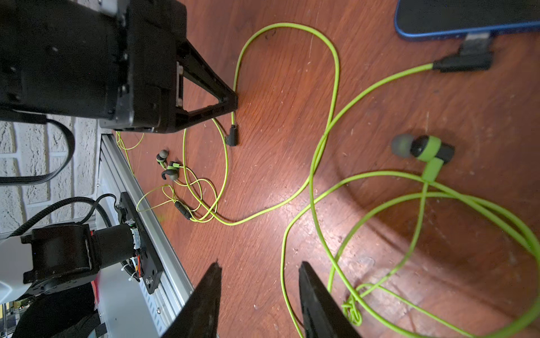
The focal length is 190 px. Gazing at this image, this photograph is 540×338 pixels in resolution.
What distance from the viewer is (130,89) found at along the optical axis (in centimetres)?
10.8

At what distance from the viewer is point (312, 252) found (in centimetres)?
14.3

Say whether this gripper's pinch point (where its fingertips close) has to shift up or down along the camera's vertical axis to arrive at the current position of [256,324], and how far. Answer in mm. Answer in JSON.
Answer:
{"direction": "down", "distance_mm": 95}

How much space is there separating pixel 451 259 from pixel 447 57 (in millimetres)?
92

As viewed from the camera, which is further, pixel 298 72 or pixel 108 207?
pixel 108 207

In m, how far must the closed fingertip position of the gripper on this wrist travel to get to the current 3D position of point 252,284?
0.107

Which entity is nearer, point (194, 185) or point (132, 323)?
point (194, 185)

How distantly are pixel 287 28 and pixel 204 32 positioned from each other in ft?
0.354

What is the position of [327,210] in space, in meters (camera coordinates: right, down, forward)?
(0.047, 0.029, 0.134)

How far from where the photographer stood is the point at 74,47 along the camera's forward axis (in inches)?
3.80

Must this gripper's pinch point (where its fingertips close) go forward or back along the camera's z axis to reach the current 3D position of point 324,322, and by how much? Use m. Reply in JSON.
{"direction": "back", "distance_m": 0.034}

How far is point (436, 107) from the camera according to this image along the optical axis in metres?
0.096

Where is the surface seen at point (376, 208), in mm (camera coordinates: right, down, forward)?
(66, 22, 107)

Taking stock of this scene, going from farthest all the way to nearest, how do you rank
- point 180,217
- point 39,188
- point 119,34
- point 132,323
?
point 39,188 → point 132,323 → point 180,217 → point 119,34

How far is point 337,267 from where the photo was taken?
103 millimetres

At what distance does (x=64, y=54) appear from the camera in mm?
94

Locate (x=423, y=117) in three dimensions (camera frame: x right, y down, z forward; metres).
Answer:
(0.086, -0.024, 0.099)

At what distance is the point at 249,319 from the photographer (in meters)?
0.192

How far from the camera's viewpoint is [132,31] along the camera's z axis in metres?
0.105

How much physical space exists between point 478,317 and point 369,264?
0.047 metres

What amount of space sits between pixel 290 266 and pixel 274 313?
5.0 centimetres

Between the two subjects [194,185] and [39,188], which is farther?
[39,188]

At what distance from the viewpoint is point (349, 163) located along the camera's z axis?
0.404 ft

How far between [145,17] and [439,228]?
0.193m

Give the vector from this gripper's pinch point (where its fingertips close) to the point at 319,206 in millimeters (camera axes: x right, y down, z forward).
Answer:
(42, -23, 42)

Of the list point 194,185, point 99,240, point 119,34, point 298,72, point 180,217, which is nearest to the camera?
point 119,34

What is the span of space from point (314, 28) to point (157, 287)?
0.404m
